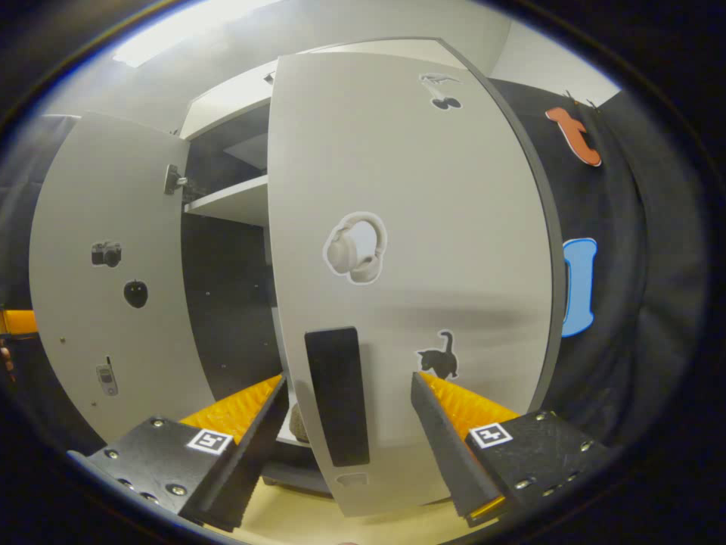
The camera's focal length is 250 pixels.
(1) Estimate how far point (381, 194) lies from point (501, 247) in the physical scene.
1. 4.5 inches 2. 7.2 inches
Solution: 1.
(2) How far into the scene is point (553, 297), counting from the camera?
1. 3.4 inches 2. 2.3 inches 3. 7.3 inches 4. 5.0 inches
Solution: 3.
(3) For this image, determine the depth of point (501, 247).
1. 15.5 inches 2. 7.2 inches 3. 10.6 inches
Solution: 2.
(4) Which has more distance from the camera: point (165, 212) or point (381, 194)?
1. point (381, 194) 2. point (165, 212)
Solution: 2.
(5) Need depth of point (435, 256) from the camera.
1. 7.1 inches 2. 28.1 inches 3. 14.1 inches
Solution: 1.
(6) As seen in the photo, which lies farther from the camera: point (190, 275) or point (335, 111)?
1. point (335, 111) 2. point (190, 275)
Solution: 2.
(7) need distance point (553, 297) to point (190, 275)
1. 19.5 inches 2. 29.4 inches
Solution: 1.
